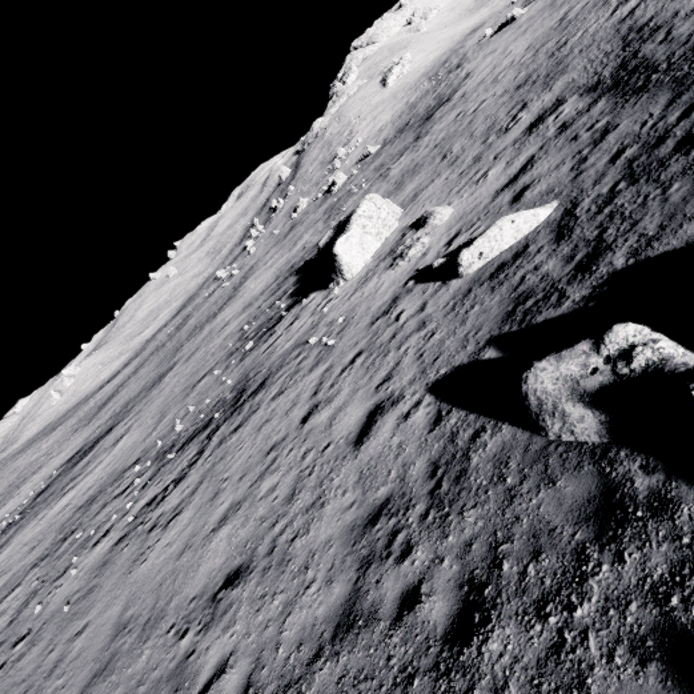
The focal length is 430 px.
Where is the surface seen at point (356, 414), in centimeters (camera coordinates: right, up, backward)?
(25, -178, -1101)

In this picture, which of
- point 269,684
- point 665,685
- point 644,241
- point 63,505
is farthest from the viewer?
point 63,505

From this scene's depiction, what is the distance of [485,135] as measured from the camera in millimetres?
25192

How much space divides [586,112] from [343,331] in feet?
40.4

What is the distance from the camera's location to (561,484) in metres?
5.56

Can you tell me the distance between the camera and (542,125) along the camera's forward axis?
18887 mm

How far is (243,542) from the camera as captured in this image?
10.0 m

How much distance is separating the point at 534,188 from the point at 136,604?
17.1 m

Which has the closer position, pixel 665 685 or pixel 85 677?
pixel 665 685

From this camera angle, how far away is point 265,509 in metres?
10.5

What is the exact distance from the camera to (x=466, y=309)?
36.8 ft

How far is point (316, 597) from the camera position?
23.5 ft

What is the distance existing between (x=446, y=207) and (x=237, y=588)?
16450 mm

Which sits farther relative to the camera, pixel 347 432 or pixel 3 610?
pixel 3 610

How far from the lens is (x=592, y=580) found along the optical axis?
14.5ft

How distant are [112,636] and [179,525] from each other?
3.10 metres

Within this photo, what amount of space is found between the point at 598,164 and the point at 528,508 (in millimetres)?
10908

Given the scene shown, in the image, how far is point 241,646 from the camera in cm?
745

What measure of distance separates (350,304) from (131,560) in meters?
12.0

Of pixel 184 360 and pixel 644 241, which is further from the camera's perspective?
pixel 184 360

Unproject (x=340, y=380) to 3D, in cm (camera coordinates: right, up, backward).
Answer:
(-20, -105, -1318)

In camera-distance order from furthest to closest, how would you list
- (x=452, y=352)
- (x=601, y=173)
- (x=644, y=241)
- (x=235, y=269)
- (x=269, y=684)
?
1. (x=235, y=269)
2. (x=601, y=173)
3. (x=452, y=352)
4. (x=644, y=241)
5. (x=269, y=684)

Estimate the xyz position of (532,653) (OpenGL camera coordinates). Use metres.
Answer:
(1.97, -3.26, -4.32)
